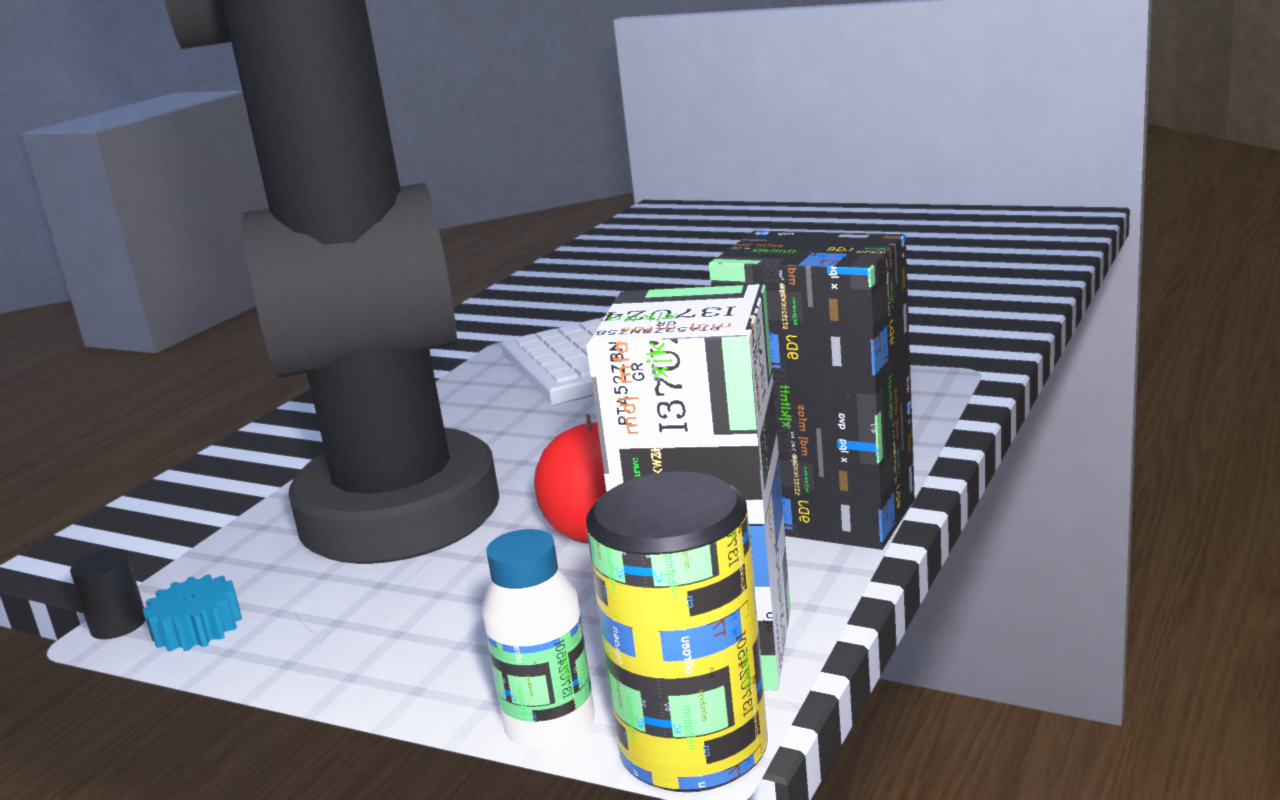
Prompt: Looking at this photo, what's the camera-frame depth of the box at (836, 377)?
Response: 678 mm

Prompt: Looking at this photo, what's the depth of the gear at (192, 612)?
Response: 691 mm

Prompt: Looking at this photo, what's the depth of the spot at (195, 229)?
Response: 3268 mm

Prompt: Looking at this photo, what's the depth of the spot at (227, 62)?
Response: 3689 mm

